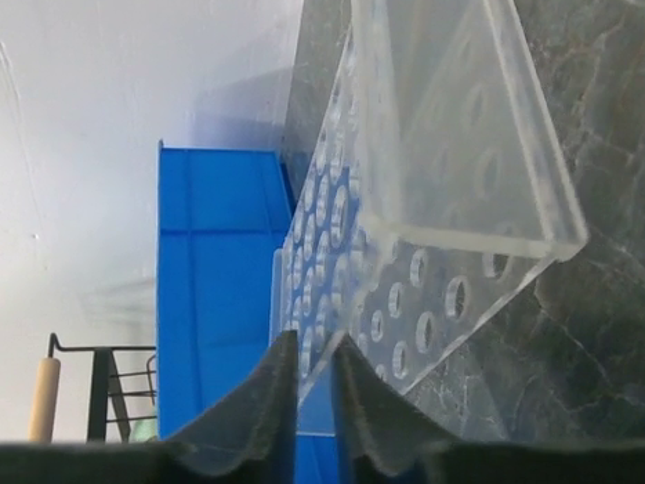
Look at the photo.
The estimated depth of the spot at pixel [7, 259] from the camera is 46.4 centimetres.
The estimated depth of the spot at pixel [406, 433] from the camera is 7.8 centimetres.
The estimated depth of the spot at pixel [78, 64] from the camera is 35.4 centimetres.
The estimated depth of the spot at pixel [554, 141] from the camera is 10.0 centimetres.
